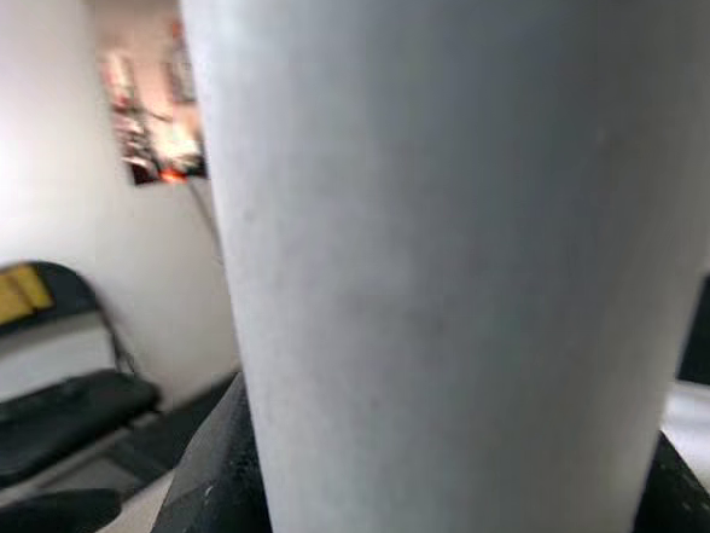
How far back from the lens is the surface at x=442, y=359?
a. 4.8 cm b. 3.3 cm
a.
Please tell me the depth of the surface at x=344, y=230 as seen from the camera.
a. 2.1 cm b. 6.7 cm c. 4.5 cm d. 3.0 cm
c.
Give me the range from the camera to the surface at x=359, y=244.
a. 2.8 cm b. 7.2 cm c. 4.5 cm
c.
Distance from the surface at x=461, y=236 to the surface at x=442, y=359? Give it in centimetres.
1.3 cm.
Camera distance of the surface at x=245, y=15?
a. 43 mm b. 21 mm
a.
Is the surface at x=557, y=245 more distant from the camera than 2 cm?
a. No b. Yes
b.
